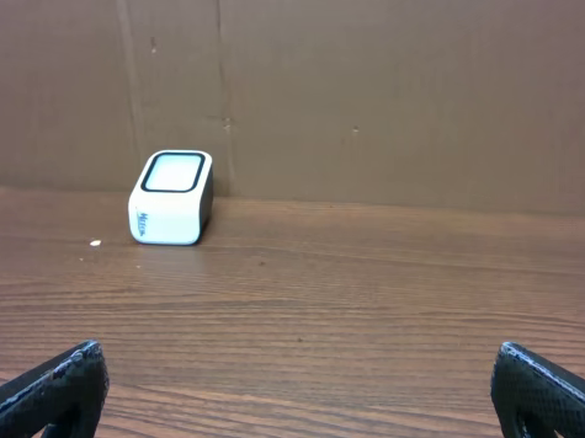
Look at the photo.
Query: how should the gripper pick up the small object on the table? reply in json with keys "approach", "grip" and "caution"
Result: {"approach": "center the open fingers around it", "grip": "close gently on two opposite sides", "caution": "avoid bumping the wall behind it"}
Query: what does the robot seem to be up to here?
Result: it looks like the gripper is open and may be about to reach for something on the table, though the exact task isn't clear.
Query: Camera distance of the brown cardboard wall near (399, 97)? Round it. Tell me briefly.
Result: It's roughly 57 cm from the lens.
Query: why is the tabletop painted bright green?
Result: it isn't green, it's brown with a wood grain look.
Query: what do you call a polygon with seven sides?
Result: a seven-sided polygon is called a heptagon.
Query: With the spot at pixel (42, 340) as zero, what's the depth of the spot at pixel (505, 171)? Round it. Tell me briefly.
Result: It's 24 cm deeper.
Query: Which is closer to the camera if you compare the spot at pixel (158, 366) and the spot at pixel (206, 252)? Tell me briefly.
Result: The spot at pixel (158, 366) is in front.
